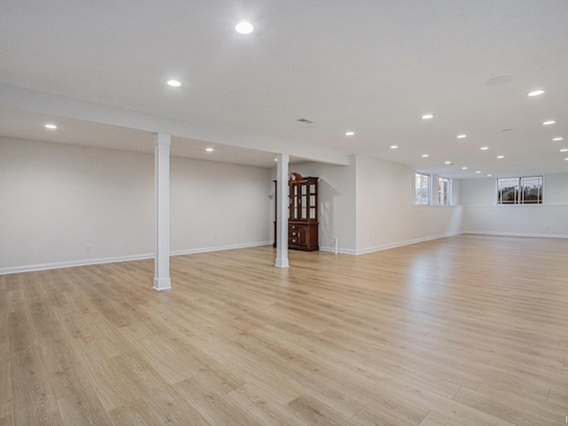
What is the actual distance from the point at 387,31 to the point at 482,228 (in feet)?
49.7

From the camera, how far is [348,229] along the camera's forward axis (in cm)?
826

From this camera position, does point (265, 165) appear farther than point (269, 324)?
Yes

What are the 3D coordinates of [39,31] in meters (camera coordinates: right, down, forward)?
(-1.92, -1.43, 2.33)

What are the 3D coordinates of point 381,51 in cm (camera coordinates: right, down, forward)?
(85, -142, 274)

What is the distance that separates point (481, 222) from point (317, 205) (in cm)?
1020

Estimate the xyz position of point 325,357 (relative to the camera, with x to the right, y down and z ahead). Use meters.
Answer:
(0.34, 1.19, 2.54)

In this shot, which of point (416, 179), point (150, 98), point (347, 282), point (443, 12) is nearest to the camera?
point (443, 12)

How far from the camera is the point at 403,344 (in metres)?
2.81

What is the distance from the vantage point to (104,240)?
656cm

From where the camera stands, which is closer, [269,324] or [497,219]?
[269,324]

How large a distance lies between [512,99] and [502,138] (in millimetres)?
2722

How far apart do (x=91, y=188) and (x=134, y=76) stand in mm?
4171

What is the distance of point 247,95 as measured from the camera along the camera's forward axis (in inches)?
149

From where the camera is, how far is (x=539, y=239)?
1209cm

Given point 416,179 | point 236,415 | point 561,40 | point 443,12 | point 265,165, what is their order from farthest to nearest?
point 416,179 > point 265,165 > point 561,40 > point 443,12 > point 236,415

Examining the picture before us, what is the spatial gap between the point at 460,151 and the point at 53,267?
31.0 ft

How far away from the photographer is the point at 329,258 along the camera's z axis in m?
7.45

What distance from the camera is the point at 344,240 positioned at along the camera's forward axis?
8.34 metres

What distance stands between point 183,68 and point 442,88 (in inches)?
113

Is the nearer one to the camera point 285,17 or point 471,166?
point 285,17

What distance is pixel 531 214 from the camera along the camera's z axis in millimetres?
13481

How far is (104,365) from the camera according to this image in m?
2.35
